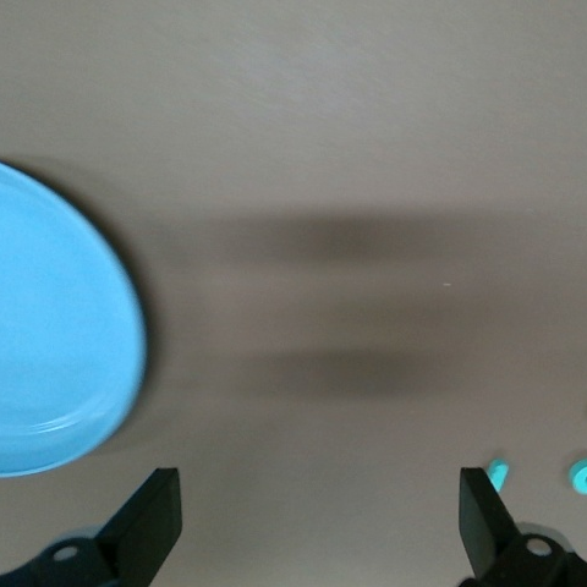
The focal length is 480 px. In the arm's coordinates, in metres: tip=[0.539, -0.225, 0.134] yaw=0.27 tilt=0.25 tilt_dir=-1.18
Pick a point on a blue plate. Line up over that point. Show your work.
Blue plate: pixel (51, 341)
Where the gripper would land: (326, 321)
Gap right in the picture ≈ -0.170 m
Gap up in the picture ≈ -0.004 m
Picture right, in the arm's axes = (cos(yaw), sin(yaw)) = (cos(0.27), sin(0.27)) = (0.964, 0.267)
Picture up, in the arm's axes = (-sin(yaw), cos(yaw)) = (-0.267, 0.964)
Move = gap right · picture right + gap up · picture up = -0.170 · (0.964, 0.267) + (-0.004) · (-0.267, 0.964) = (-0.163, -0.049) m
New position = tip + move = (0.539, -0.225) + (-0.163, -0.049) = (0.376, -0.274) m
Distance to move = √((-0.163)² + (-0.049)²) = 0.170 m
Lined up already (within 0.02 m)? 0.170 ≥ 0.02, so no
